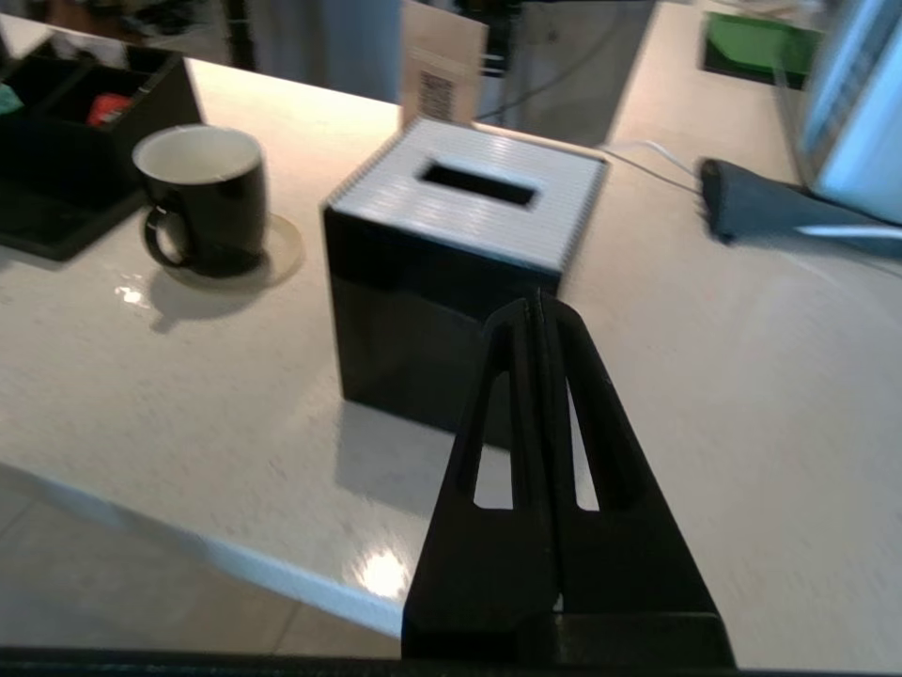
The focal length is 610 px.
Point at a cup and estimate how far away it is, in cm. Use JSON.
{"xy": [205, 196], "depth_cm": 43.3}
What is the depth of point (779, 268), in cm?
55.7
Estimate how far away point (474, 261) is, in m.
0.303
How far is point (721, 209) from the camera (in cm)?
58.3
